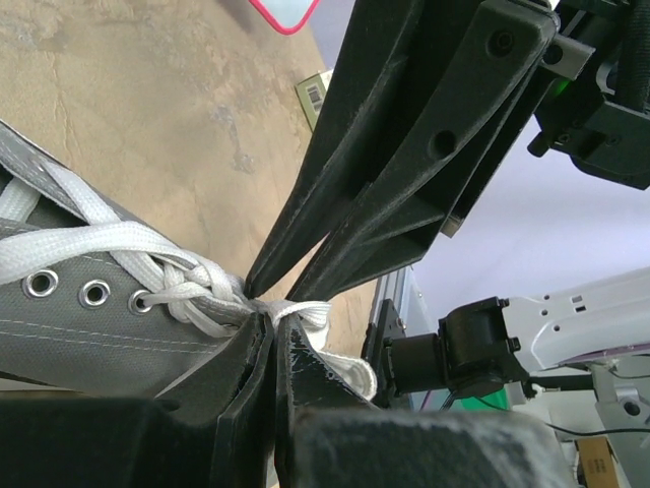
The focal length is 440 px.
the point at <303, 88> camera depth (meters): 0.49
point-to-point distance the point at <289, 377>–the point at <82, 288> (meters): 0.08
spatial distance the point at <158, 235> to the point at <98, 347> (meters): 0.04
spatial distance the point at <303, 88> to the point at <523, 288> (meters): 0.51
